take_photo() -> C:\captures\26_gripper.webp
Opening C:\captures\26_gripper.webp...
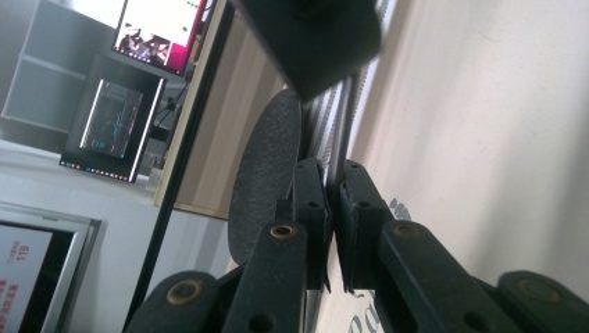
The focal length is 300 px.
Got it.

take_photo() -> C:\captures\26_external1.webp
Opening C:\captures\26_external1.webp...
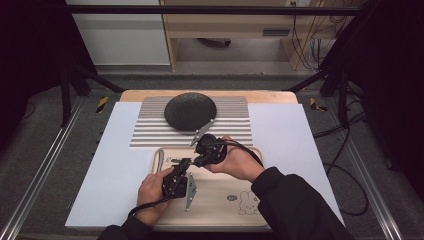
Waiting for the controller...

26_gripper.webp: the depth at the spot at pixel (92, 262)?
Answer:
1242 millimeters
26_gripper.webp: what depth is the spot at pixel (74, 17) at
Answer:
1638 millimeters
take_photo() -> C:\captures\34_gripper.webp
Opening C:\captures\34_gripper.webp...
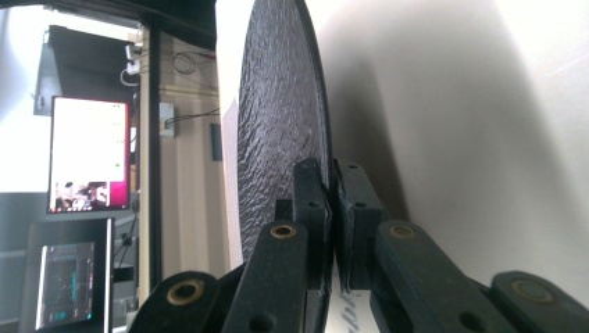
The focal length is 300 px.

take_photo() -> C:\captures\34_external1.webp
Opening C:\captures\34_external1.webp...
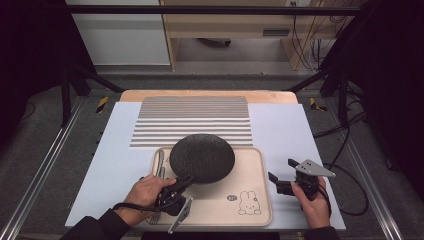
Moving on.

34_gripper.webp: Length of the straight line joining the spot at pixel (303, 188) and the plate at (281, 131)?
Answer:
91 millimeters
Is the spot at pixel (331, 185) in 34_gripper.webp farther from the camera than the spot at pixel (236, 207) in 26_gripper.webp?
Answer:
Nope
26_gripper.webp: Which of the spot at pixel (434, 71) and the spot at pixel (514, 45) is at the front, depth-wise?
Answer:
The spot at pixel (514, 45)
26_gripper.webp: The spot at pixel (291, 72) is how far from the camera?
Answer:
65 millimeters
